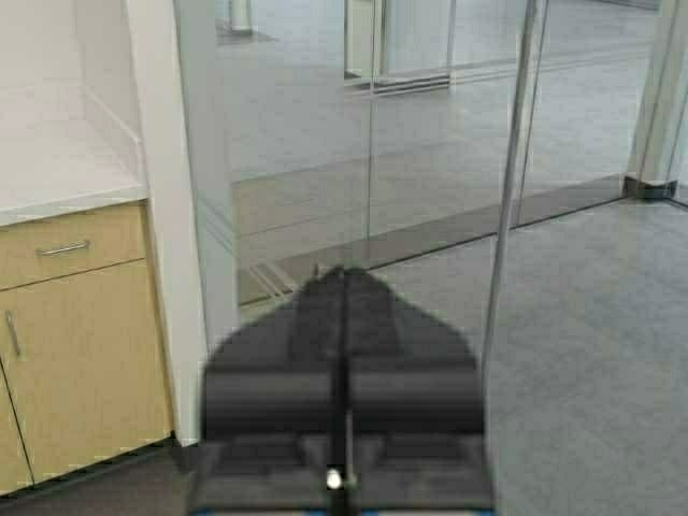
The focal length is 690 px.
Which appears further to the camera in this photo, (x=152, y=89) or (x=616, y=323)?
(x=616, y=323)

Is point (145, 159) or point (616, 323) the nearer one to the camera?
point (145, 159)

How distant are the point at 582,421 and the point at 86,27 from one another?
63.14 inches

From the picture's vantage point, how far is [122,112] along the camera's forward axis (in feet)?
4.86

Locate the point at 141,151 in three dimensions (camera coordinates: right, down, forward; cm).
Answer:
(-46.2, -18.6, 139.7)

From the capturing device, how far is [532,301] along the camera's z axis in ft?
7.87

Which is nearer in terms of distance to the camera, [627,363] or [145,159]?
[145,159]

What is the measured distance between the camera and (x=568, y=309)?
236.0 centimetres

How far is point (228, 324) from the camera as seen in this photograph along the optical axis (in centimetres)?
159.2

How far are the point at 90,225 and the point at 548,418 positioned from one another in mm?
1253

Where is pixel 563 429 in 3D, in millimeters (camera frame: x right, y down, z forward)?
(515, 496, 1818)

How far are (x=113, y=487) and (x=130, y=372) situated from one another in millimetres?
327

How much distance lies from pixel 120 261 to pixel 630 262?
6.402 ft

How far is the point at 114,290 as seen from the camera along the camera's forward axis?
58.34 inches

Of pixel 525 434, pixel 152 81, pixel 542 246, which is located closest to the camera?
pixel 152 81

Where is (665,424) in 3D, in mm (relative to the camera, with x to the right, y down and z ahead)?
(797, 489, 1840)

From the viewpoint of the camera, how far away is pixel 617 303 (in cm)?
238.8

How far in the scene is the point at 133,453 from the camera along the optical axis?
1.72 m

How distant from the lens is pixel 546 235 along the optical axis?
9.411 feet

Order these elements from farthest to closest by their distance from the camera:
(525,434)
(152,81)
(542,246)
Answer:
(542,246) → (525,434) → (152,81)

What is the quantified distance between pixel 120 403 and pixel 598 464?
1163mm

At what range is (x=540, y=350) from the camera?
213.4 cm

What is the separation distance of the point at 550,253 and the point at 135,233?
1.77 m
